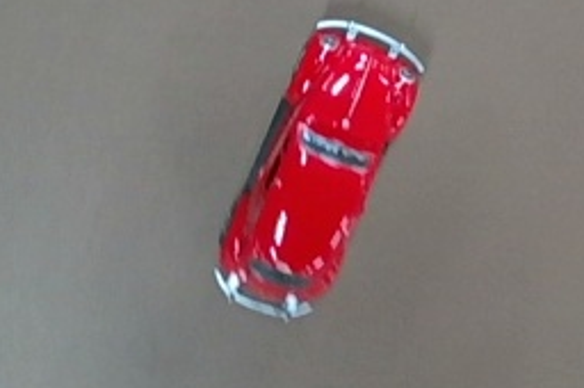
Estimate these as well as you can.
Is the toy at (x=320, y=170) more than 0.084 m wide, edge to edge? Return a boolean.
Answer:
False
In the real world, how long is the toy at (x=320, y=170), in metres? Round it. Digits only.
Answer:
0.12
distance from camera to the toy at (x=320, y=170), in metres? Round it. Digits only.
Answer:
0.32
